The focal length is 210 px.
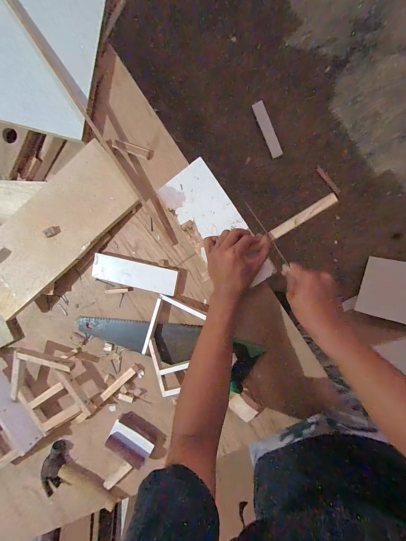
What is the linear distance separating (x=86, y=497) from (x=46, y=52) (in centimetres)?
110.5

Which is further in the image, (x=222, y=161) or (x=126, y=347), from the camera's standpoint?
(x=126, y=347)

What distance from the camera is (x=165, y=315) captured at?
489mm

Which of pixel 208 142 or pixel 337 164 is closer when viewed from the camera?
pixel 208 142

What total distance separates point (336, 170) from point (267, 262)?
0.975m

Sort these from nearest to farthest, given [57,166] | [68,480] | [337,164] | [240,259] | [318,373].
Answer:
[240,259], [318,373], [57,166], [68,480], [337,164]

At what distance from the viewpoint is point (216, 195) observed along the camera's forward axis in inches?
17.15

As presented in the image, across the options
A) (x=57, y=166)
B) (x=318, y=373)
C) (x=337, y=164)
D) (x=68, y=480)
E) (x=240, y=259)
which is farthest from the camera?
(x=337, y=164)

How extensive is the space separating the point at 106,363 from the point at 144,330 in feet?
0.467

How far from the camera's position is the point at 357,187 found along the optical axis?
1068 mm

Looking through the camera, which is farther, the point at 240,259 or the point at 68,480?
the point at 68,480

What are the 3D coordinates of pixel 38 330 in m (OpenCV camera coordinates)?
(-0.437, 0.161, 0.563)

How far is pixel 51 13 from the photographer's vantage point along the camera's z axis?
46.2 centimetres

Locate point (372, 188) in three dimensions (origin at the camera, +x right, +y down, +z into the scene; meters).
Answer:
(0.839, -0.406, 1.049)

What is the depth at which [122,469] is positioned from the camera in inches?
20.50

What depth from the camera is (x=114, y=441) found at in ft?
1.707

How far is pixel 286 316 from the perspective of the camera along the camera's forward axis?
44.0 cm

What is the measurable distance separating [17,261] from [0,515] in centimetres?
75.1

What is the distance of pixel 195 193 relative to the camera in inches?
17.50

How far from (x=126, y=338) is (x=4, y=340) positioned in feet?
1.083

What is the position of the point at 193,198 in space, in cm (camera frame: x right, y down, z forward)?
(-2.0, -15.1, 44.6)

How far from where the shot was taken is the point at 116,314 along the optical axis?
514mm

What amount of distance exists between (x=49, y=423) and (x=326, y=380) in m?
0.661
